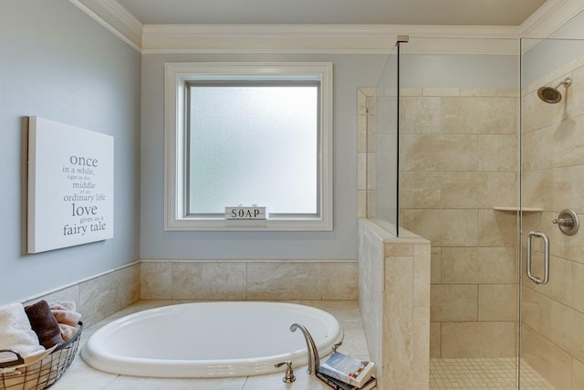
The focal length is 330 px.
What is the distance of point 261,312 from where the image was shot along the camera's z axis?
2.15m

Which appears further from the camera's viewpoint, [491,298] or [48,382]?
[491,298]

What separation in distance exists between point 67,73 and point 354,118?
1737 millimetres

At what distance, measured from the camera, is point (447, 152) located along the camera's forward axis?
2209 mm

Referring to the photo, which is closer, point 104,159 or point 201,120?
point 104,159

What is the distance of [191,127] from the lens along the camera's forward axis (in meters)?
2.56

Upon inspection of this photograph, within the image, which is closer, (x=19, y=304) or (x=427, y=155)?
(x=19, y=304)

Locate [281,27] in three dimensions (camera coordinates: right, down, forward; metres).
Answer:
(-0.07, -1.16, 2.32)

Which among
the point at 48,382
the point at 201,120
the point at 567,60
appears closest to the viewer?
the point at 48,382

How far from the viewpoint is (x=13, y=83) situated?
142cm

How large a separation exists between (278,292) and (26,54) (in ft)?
6.32

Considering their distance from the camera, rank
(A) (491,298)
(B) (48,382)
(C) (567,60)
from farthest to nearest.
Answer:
(A) (491,298) > (C) (567,60) > (B) (48,382)

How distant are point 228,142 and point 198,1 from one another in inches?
36.7

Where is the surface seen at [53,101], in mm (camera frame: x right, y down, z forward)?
(-1173, -458, 1637)

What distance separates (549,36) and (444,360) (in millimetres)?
2107

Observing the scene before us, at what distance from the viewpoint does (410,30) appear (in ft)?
7.60

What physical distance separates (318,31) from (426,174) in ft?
4.07

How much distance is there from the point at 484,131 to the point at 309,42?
1324mm

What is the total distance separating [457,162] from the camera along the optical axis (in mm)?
2203

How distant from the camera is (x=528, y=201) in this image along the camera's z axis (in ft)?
6.31

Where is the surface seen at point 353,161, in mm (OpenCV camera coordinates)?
(439, -241, 2375)

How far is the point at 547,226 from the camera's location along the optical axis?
1.83 metres

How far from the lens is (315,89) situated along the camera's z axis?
8.29ft
